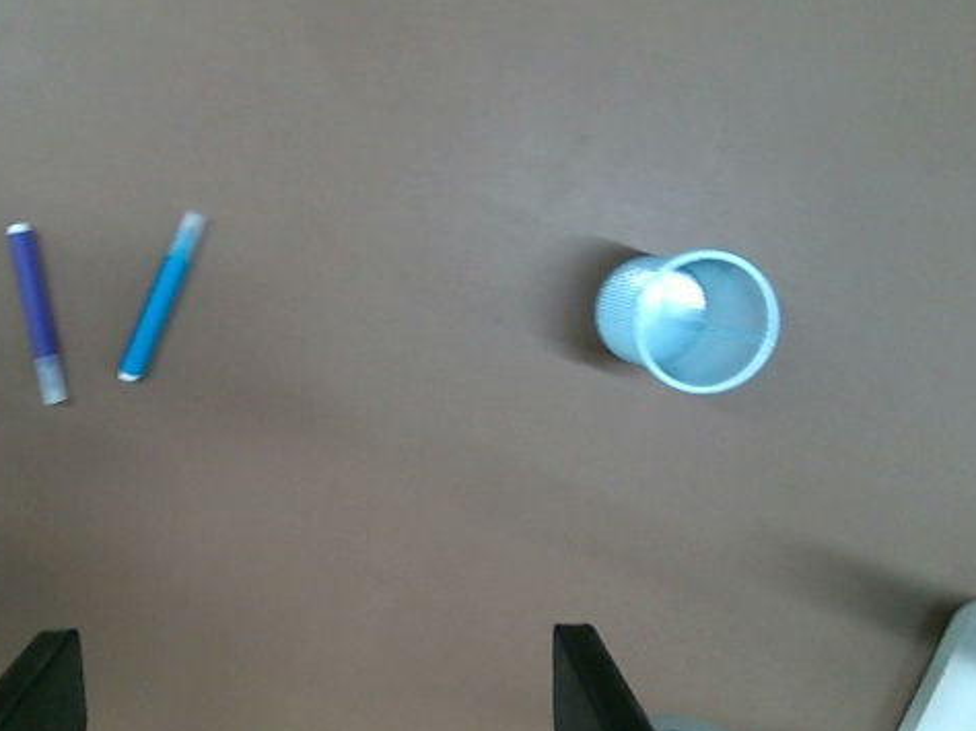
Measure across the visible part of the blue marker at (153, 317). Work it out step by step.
Physical size ≈ 13.4 cm
Opposite edges: (127, 382), (197, 213)
Size in the image = √((197 - 127)² + (382 - 213)²) = 183 px
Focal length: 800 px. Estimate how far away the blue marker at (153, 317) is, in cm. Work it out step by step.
Distance = focal length · physical size / size in the image = 800 · 13.4 / 183 = 58.6 cm
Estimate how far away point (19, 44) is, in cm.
56.0
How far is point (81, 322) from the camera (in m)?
0.588
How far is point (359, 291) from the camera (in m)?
0.585
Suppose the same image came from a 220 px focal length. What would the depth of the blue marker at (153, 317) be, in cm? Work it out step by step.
Distance = focal length · physical size / size in the image = 220 · 13.4 / 183 = 16.1 cm
